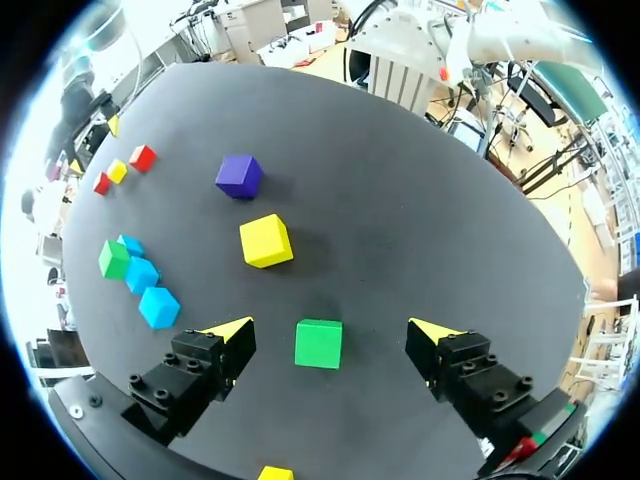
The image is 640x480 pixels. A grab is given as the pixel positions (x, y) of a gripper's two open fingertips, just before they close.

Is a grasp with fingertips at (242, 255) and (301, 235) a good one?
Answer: Yes

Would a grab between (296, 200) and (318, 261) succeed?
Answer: No

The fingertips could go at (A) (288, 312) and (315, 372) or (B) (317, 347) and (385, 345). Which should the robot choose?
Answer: A

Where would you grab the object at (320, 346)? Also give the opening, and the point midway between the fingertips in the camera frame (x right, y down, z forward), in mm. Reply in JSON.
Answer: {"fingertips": [[288, 337], [355, 340]], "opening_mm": 53, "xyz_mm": [-7, 73, 151]}

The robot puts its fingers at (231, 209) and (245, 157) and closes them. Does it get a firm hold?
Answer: Yes

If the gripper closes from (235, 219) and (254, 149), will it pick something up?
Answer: Yes

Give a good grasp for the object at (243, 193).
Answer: [[235, 213], [252, 153]]

